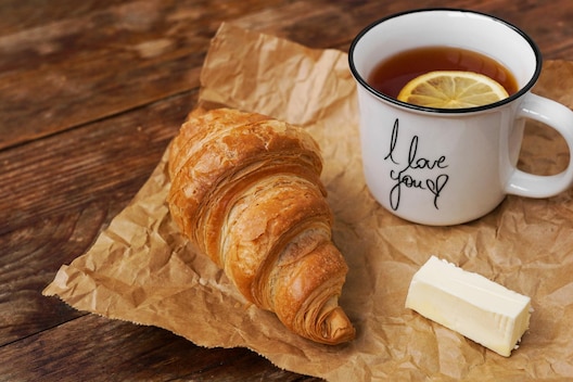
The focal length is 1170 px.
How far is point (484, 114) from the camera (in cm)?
52.5
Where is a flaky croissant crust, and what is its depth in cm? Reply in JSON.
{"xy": [262, 215], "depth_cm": 51.3}
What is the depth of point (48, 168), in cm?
62.6
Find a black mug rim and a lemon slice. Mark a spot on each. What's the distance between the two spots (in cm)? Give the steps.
Black mug rim: at (446, 110), depth: about 52.1 cm
Lemon slice: at (451, 90), depth: about 55.1 cm
Difference in the image plane: about 1.2 cm
Depth difference = 55.1 - 52.1 = 3.0 cm
Distance = sqrt(difference in the image plane^2 + depth difference^2) = sqrt(1.2^2 + 3.0^2) = 3.2 cm
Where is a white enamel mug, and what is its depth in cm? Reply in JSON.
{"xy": [456, 139], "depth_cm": 53.3}
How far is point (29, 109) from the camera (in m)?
0.667
